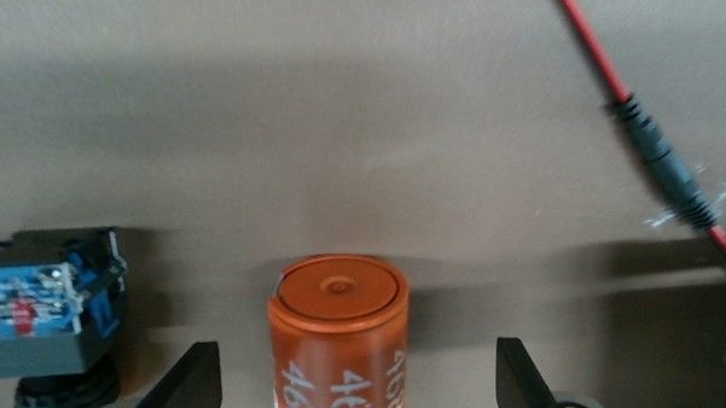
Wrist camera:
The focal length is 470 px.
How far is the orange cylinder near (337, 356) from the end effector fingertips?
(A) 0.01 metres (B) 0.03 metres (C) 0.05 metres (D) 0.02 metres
B
